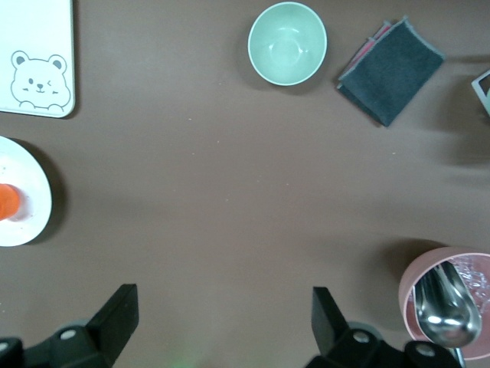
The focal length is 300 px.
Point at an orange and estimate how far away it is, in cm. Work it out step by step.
Pixel: (6, 200)
Edge pixels: (10, 185), (10, 217)
Apparent span = 217 - 185 = 32 px
Actual span ≈ 6.2 cm
Distance = focal length · actual span / apparent span = 300 · 6.2 / 32 = 58.1 cm
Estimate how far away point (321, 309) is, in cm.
12.8
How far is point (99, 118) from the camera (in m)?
0.558
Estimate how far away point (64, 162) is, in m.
0.582
